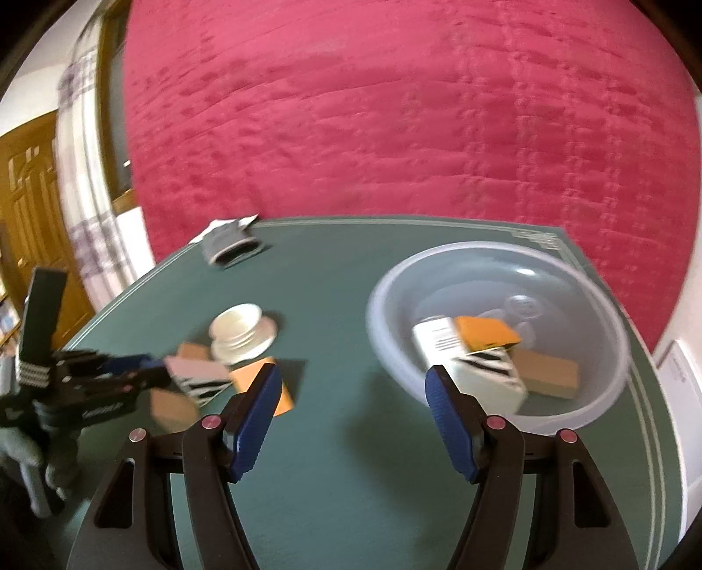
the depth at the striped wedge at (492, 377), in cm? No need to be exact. roughly 14 cm
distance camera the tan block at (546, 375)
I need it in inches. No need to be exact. roughly 6 in
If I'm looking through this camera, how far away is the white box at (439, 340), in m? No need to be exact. roughly 0.18 m
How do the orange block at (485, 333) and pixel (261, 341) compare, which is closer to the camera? the orange block at (485, 333)
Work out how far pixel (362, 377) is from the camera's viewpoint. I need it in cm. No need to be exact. roughly 19 cm
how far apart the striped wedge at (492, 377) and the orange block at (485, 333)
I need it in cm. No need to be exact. roughly 4 cm
